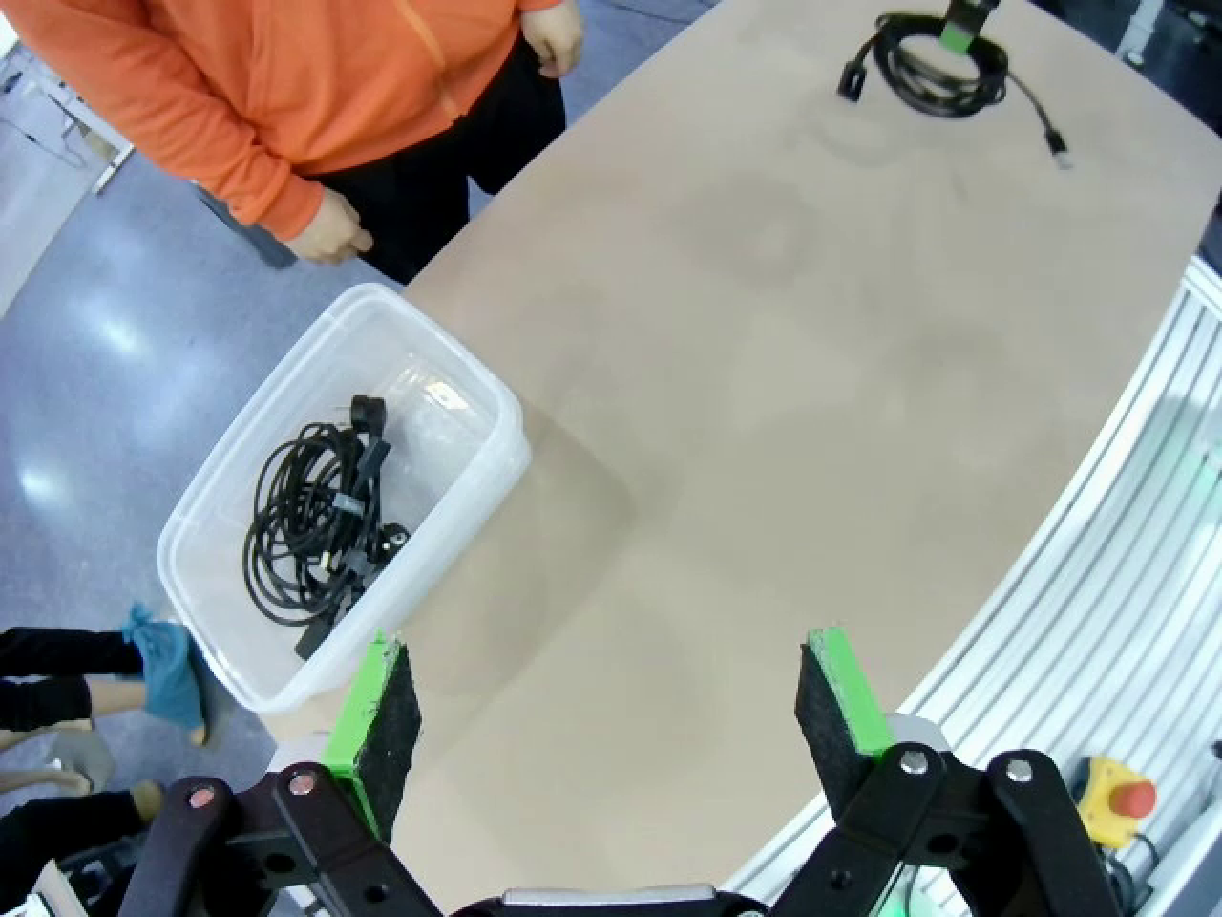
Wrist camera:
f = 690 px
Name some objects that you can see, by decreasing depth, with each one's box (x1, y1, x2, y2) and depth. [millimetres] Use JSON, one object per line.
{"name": "blue cloth", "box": [122, 604, 204, 732], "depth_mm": 1522}
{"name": "clear plastic bin", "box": [157, 285, 531, 713], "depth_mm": 618}
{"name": "yellow emergency stop button", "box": [1077, 757, 1157, 850], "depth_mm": 479}

